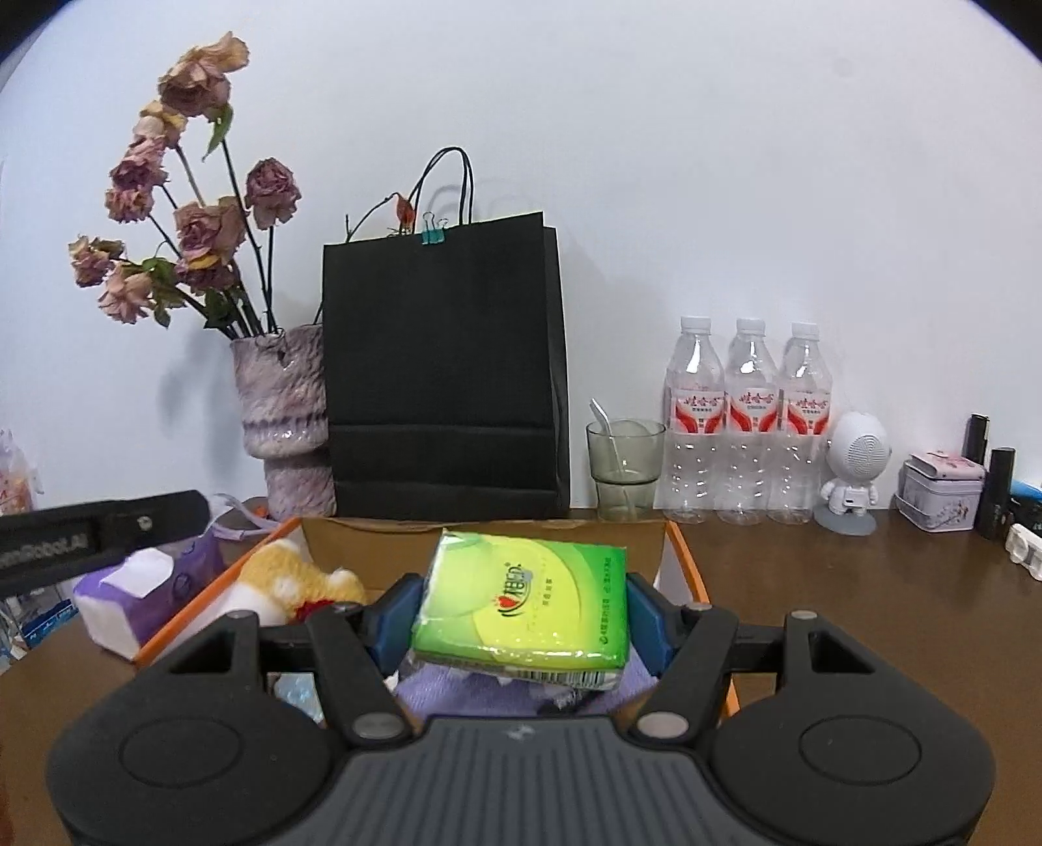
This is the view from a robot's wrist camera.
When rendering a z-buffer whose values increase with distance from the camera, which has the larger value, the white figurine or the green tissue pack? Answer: the white figurine
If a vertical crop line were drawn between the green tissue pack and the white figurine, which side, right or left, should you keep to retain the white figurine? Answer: right
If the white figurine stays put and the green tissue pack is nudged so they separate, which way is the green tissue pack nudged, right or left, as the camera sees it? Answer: left
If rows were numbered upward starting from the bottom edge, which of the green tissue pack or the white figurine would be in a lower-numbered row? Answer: the green tissue pack
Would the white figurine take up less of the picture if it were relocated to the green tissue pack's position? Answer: no
